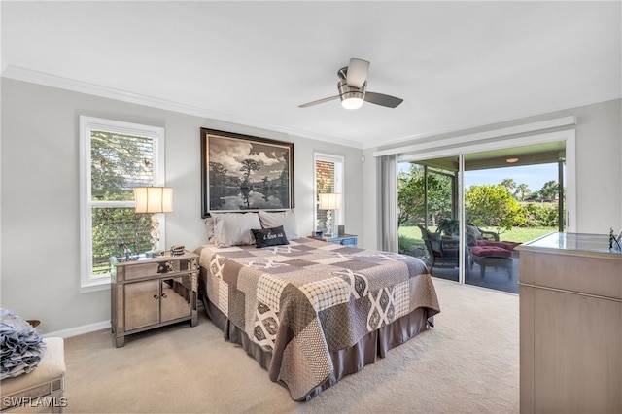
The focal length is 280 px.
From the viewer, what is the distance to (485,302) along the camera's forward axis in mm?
3643

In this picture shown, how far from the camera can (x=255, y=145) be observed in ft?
13.6

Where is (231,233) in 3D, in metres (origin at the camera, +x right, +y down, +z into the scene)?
(-0.98, 0.33, 3.45)

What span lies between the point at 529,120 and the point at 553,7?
7.92ft

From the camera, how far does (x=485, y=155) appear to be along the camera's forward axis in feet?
14.0

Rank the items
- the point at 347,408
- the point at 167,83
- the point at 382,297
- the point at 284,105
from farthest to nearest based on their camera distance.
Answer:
the point at 284,105
the point at 167,83
the point at 382,297
the point at 347,408

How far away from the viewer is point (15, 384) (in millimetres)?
1278

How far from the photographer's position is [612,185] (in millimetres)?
3162

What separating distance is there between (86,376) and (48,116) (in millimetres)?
2379

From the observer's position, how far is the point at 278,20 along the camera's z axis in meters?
1.91

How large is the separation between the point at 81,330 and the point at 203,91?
2.79 metres

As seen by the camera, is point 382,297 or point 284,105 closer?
point 382,297

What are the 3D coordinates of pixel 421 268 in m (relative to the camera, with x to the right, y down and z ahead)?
(1.10, 0.61, 2.77)

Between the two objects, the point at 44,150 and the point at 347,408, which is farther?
the point at 44,150

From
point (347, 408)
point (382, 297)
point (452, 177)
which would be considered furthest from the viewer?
point (452, 177)

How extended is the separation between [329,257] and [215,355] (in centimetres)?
136

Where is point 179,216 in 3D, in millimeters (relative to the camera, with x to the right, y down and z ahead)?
(-1641, 115, 3469)

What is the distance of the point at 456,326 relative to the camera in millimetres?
2957

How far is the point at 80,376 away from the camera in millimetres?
2096

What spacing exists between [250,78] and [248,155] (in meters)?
1.43

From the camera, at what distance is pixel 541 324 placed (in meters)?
1.52

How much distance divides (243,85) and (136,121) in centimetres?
133

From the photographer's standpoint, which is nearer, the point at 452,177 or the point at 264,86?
the point at 264,86
